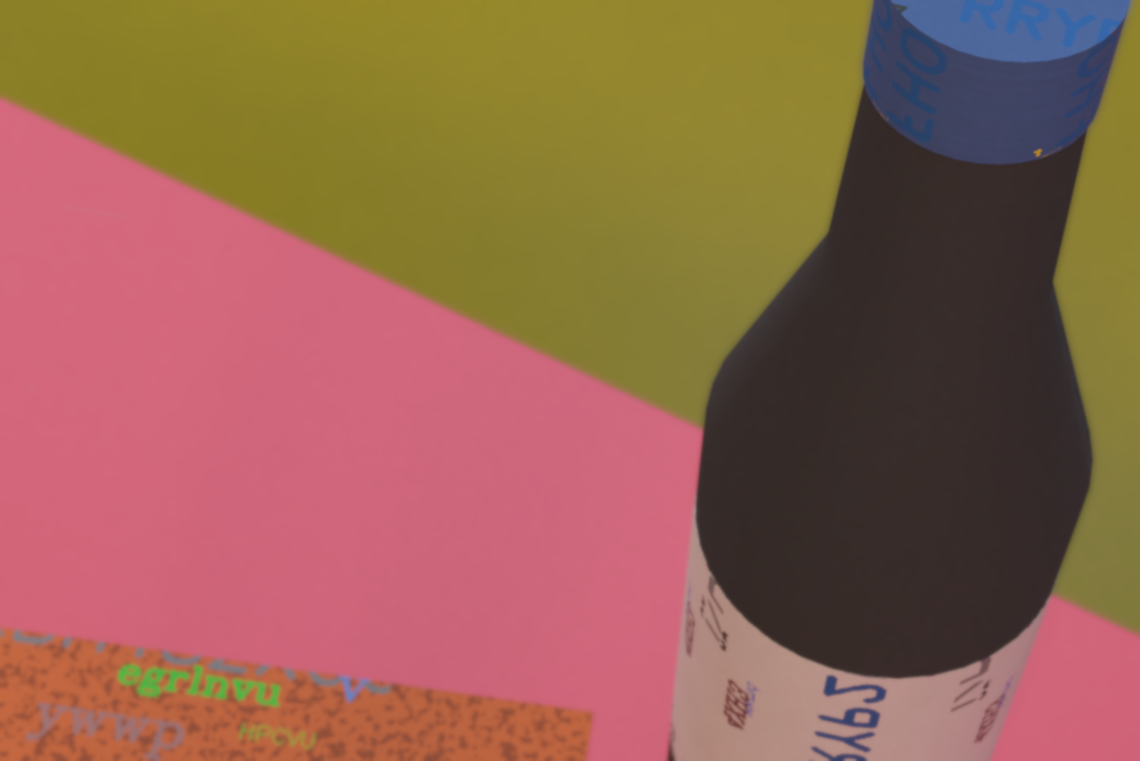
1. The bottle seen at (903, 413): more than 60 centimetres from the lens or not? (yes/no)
No.
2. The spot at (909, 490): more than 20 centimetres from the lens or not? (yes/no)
Yes.
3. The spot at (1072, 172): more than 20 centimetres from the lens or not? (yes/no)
Yes.
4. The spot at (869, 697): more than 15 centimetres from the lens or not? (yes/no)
Yes.
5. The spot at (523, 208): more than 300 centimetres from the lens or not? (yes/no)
No.
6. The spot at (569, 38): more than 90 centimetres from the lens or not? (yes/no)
Yes.
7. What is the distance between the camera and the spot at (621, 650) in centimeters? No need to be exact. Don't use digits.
Forty-six centimetres.
